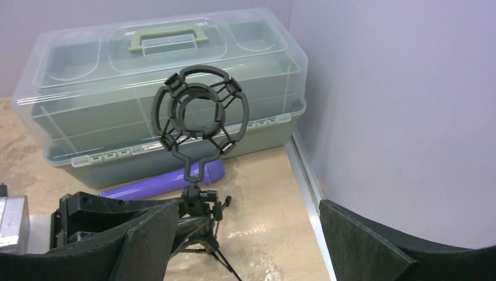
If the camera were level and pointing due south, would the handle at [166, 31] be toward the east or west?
east
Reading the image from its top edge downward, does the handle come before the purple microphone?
yes
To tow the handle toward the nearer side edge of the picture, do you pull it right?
no
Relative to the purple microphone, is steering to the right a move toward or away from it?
away from
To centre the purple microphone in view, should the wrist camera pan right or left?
left
